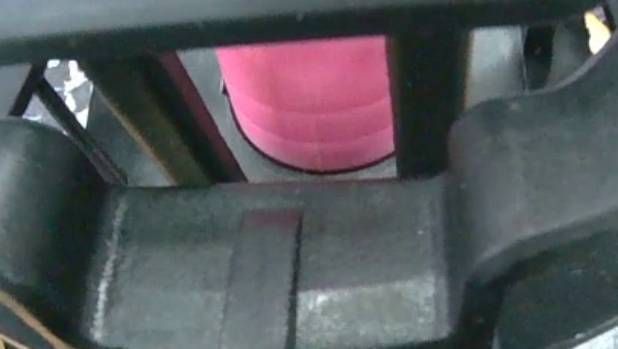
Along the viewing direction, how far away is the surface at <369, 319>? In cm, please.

Close to 5.9 cm.

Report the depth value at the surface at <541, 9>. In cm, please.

That's 4.4 cm.

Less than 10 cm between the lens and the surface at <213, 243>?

yes

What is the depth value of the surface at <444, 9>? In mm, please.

Approximately 44 mm.

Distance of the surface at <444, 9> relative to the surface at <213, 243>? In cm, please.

Somewhere around 3.2 cm.

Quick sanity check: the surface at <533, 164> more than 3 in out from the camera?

no

